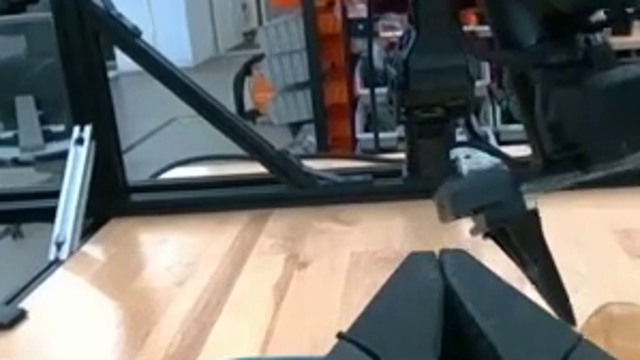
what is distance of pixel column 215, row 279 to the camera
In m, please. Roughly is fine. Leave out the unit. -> 0.61
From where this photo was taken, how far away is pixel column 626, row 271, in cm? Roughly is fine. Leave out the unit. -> 54
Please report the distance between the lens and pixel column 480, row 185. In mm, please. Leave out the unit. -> 370
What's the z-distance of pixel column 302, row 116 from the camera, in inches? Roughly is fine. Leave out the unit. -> 113
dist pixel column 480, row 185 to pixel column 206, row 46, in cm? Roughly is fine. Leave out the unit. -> 462
